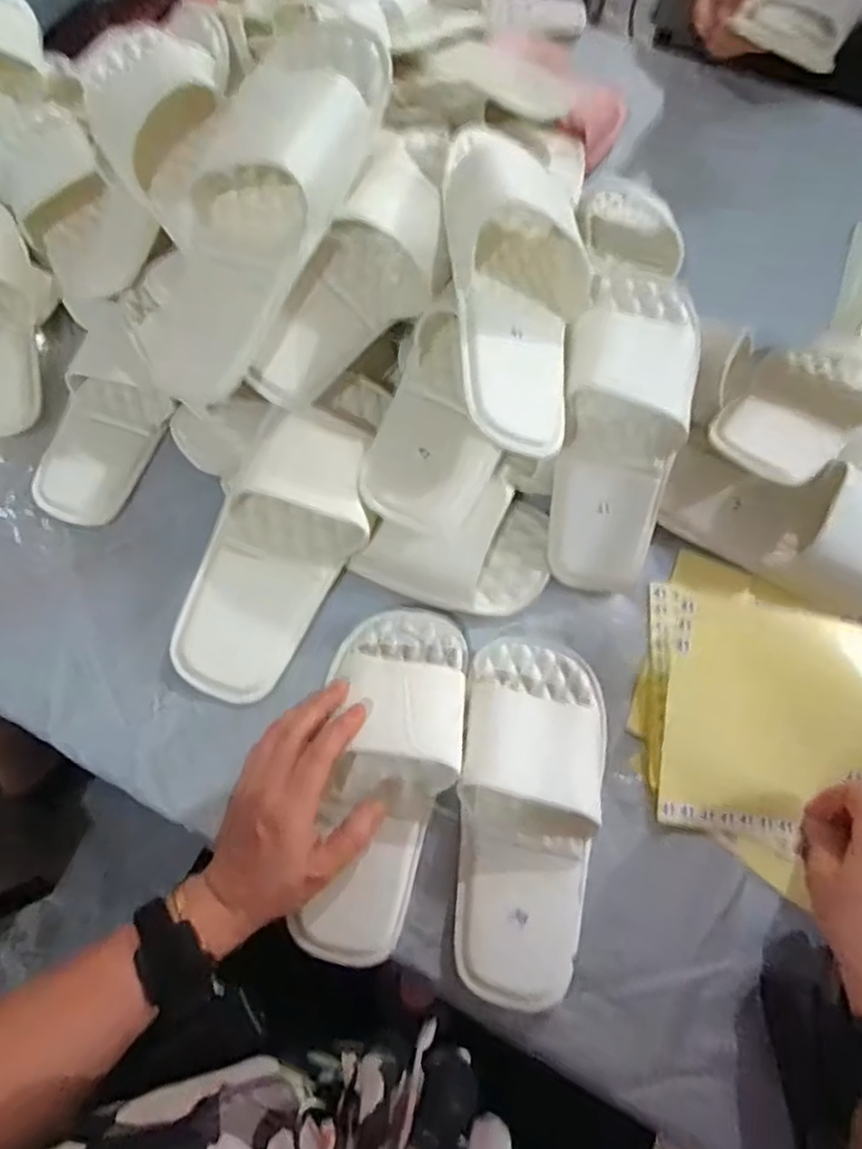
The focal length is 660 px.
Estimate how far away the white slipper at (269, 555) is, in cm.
50.7
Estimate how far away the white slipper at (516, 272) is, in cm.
46.0
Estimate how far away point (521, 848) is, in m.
0.423
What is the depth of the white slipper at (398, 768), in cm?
45.3
